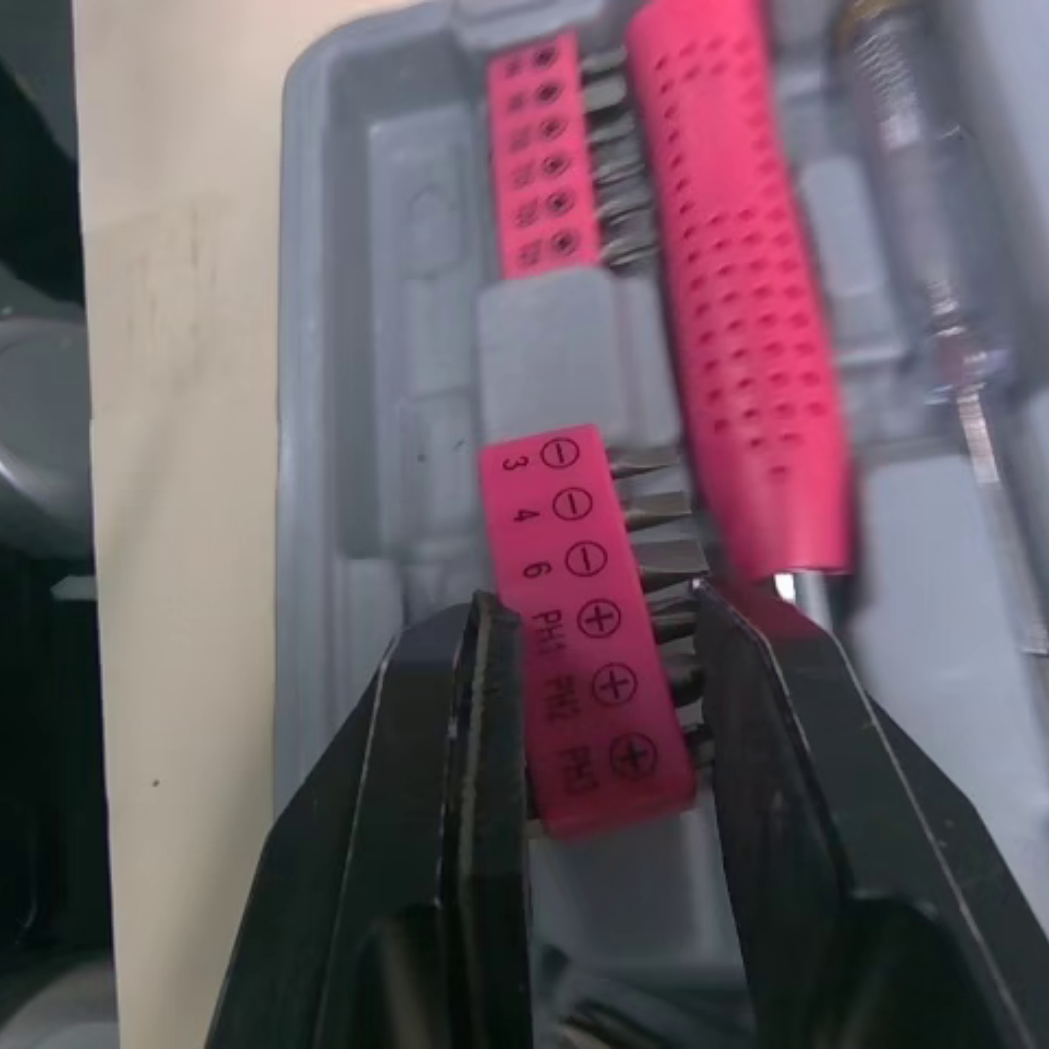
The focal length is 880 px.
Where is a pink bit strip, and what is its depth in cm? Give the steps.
Pixel: (562, 549)
Edge pixels: (537, 436), (621, 825)
Apparent size = √((621 - 537)² + (825 - 436)²) = 398 px
Physical size ≈ 5.0 cm
Distance from the camera = focal length × physical size / apparent size = 880 × 5.0 / 398 = 11.1 cm
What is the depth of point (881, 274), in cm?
12.9
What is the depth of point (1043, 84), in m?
0.118
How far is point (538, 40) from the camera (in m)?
0.145
